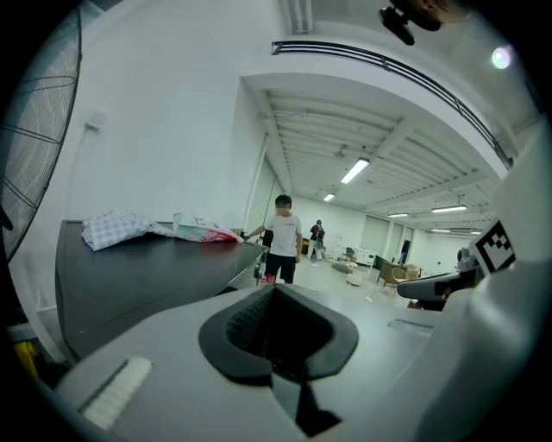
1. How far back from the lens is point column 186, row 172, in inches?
32.1 inches
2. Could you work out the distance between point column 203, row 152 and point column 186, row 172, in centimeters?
23.4 centimeters
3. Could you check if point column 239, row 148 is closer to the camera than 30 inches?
No
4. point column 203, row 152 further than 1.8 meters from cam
No
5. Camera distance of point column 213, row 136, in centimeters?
94.9 centimeters
